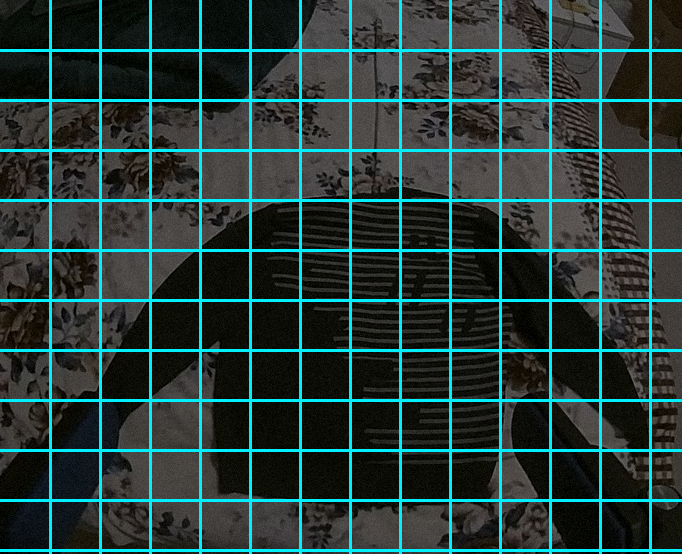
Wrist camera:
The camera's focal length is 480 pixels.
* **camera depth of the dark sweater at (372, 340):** 75.4 cm
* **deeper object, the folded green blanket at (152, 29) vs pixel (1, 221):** The folded green blanket at (152, 29)
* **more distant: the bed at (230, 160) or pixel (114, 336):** The bed at (230, 160)
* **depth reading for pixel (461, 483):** 65.8 cm
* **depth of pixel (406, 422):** 69.0 cm
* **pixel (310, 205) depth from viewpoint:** 85.7 cm
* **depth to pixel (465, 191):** 92.7 cm
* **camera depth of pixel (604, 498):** 7.5 cm
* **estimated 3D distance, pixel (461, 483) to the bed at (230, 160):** 73.6 cm
